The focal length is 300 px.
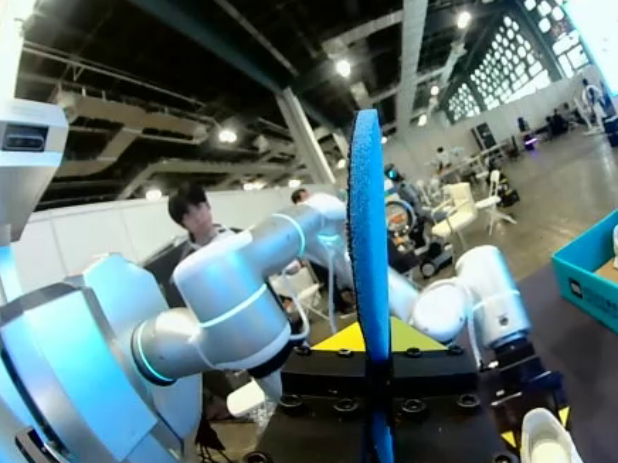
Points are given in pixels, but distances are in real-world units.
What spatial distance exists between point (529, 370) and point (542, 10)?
7843mm

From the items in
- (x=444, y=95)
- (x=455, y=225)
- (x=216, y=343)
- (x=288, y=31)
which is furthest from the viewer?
(x=444, y=95)

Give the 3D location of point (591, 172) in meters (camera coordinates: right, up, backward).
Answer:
(4.172, 0.848, -2.912)

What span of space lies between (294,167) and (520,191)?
540.4 centimetres

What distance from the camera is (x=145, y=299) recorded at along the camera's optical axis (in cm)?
51.2

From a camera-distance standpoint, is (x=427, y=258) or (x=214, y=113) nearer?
(x=427, y=258)

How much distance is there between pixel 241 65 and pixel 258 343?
17.794 feet

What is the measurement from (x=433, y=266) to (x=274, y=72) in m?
5.034

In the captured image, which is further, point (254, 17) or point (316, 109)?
point (316, 109)

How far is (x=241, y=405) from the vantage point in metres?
1.773

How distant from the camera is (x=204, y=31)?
3.684 metres

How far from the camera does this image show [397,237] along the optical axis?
10.480 feet

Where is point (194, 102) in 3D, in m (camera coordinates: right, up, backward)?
(-2.535, 2.579, -5.566)

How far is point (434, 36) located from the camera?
5.789 metres

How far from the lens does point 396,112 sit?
22.531 ft

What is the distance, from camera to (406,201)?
346.1 cm

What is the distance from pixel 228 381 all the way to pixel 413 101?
23.422 feet

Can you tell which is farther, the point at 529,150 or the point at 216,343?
the point at 529,150

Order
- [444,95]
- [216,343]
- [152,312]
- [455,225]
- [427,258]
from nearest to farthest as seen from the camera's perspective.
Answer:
1. [216,343]
2. [152,312]
3. [455,225]
4. [427,258]
5. [444,95]

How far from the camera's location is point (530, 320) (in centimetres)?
62.8

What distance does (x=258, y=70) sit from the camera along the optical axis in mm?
5193

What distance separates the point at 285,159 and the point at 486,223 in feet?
17.509

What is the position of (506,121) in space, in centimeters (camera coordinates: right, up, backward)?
(476.7, 274.4, -580.9)
